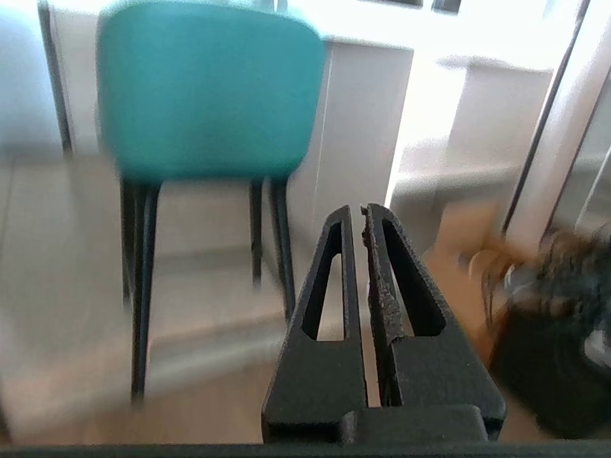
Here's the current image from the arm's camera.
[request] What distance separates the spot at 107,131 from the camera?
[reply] ~70.6 cm
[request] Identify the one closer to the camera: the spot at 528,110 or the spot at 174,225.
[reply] the spot at 528,110
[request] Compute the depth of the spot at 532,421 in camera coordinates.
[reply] ~100.6 cm
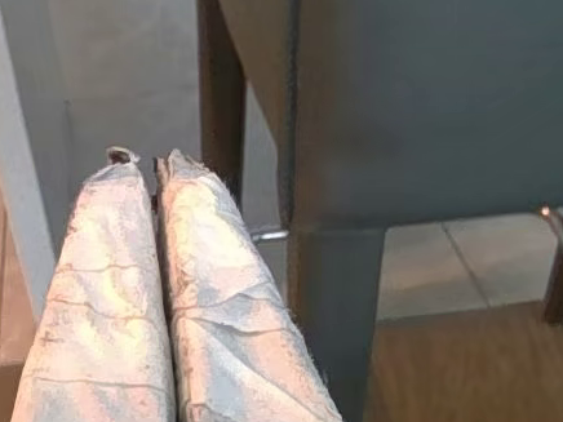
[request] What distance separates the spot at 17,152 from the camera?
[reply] ~84.8 cm
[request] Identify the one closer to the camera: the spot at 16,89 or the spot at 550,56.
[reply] the spot at 550,56
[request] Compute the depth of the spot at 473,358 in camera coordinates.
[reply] ~105.4 cm
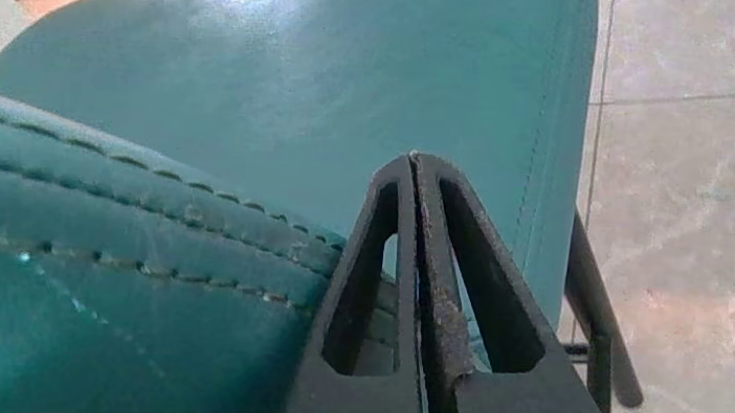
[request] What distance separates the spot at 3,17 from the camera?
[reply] ~126.5 cm
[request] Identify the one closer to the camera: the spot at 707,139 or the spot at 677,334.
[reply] the spot at 677,334
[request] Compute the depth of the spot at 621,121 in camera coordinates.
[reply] ~111.7 cm
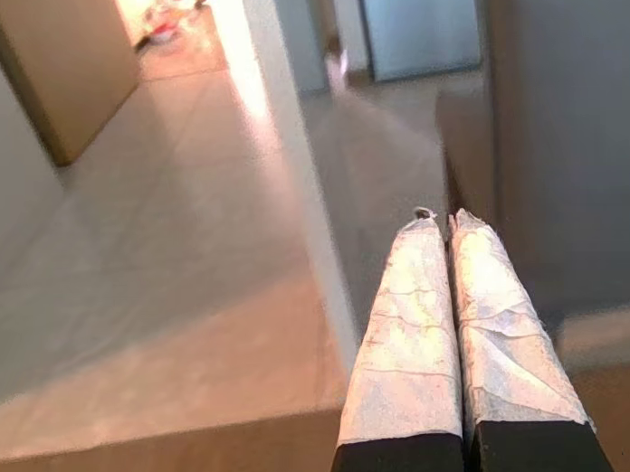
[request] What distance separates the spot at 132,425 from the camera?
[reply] ~117.0 cm
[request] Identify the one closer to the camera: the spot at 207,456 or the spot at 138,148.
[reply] the spot at 207,456
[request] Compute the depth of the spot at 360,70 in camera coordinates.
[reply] ~254.3 cm
